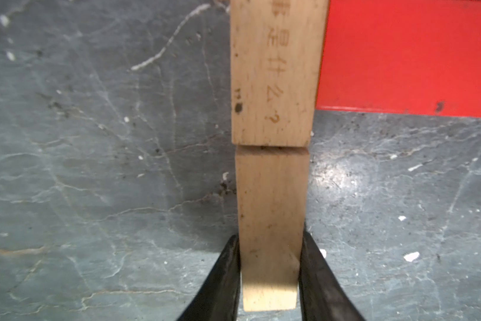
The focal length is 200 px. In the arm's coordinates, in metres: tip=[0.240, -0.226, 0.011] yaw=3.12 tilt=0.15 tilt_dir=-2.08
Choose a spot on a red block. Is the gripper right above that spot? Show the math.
Red block: at (420, 54)
Going straight down, the gripper lands at: (269, 248)
Offset right in the picture ≈ 0.041 m
Offset up in the picture ≈ 0.081 m
Picture right, in the arm's axes = (cos(yaw), sin(yaw)) = (cos(3.12), sin(3.12)) = (-1.000, 0.022)
Picture up, in the arm's axes = (-sin(yaw), cos(yaw)) = (-0.022, -1.000)
Move = offset right × picture right + offset up × picture up = 0.041 × (-1.000, 0.022) + 0.081 × (-0.022, -1.000) = (-0.043, -0.080) m
Goal = tip + move = (0.240, -0.226) + (-0.043, -0.080) = (0.197, -0.306) m
Length of the move = √((-0.043)² + (-0.080)²) = 0.091 m
Lined up (within 0.02 m)? 0.091 ≥ 0.02, so no
